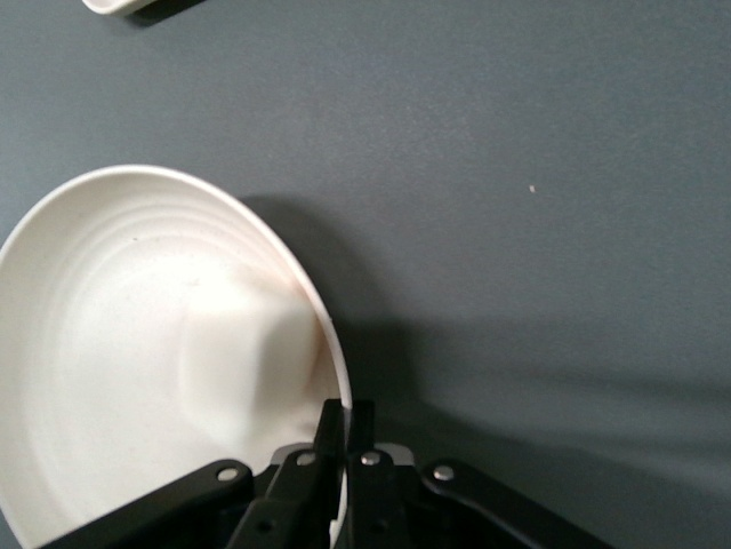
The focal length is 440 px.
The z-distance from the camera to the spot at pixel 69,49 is 26 centimeters.
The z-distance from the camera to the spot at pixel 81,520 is 20 centimeters.
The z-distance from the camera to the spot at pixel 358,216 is 17 centimeters.
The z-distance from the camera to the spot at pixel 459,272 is 16 centimeters.
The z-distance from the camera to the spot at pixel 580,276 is 14 centimeters.
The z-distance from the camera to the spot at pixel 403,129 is 16 centimeters.
